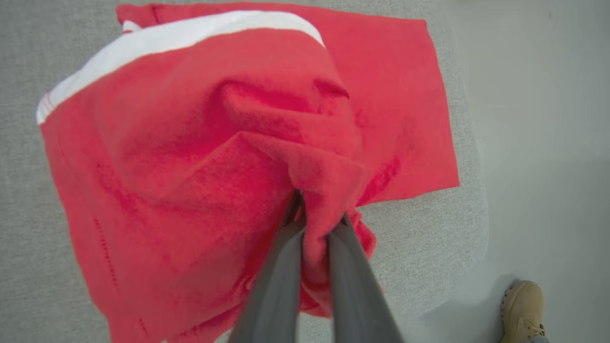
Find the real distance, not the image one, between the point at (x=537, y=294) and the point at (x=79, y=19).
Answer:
993 mm
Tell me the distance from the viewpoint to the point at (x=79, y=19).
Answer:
136 mm
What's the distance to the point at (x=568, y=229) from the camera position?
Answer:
694 mm
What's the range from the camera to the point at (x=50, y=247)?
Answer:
133 mm
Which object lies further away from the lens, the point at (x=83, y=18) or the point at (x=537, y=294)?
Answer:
the point at (x=537, y=294)
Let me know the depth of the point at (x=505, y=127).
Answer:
567 mm
